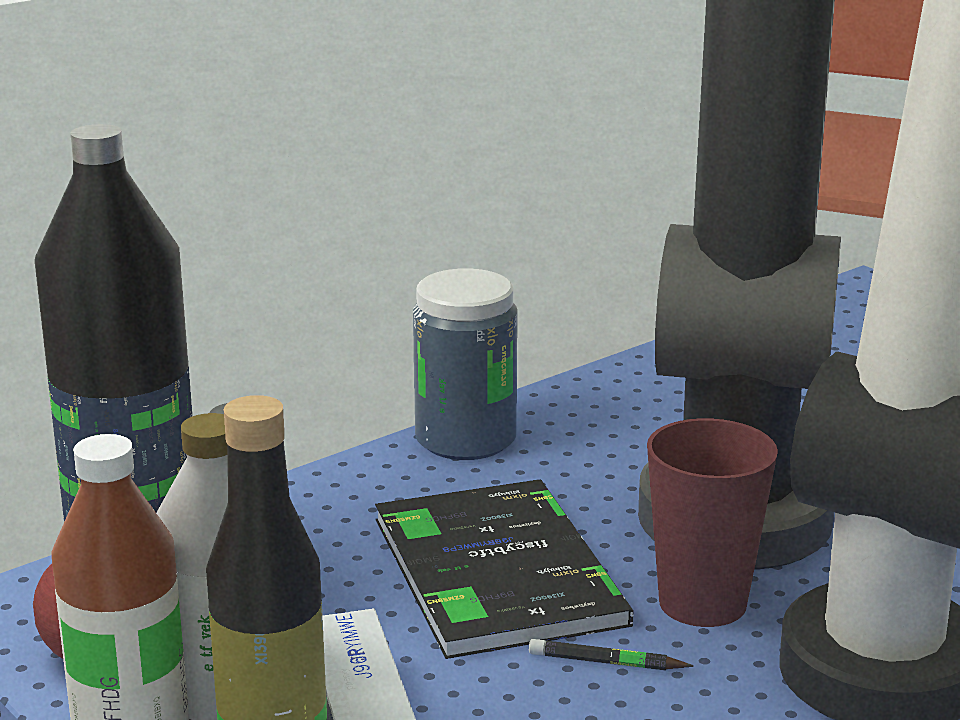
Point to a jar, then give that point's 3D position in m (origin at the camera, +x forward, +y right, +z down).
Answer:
(465, 363), at (1.302, -0.011, 0.003)

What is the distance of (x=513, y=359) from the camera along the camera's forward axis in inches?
52.25

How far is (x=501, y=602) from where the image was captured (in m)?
1.136

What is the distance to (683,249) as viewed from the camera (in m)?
1.157

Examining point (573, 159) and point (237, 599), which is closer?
point (237, 599)

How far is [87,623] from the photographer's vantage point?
36.85 inches

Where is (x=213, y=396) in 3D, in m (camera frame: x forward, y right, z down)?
(3.036, -0.457, 0.063)

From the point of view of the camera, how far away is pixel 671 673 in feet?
3.566

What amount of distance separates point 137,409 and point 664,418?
1.561 ft

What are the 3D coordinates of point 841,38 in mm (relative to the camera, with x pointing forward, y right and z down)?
(2908, 593, -528)

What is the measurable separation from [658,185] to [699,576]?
2.985 metres

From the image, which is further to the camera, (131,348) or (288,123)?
(288,123)

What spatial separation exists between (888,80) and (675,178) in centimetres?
105.8

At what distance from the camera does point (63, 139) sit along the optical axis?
436.2 centimetres

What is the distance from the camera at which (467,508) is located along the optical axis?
124.7 centimetres

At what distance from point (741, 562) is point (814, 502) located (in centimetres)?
10.3

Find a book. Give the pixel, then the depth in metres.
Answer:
(500, 568), 1.174 metres

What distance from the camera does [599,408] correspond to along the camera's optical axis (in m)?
1.422

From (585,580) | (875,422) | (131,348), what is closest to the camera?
(875,422)
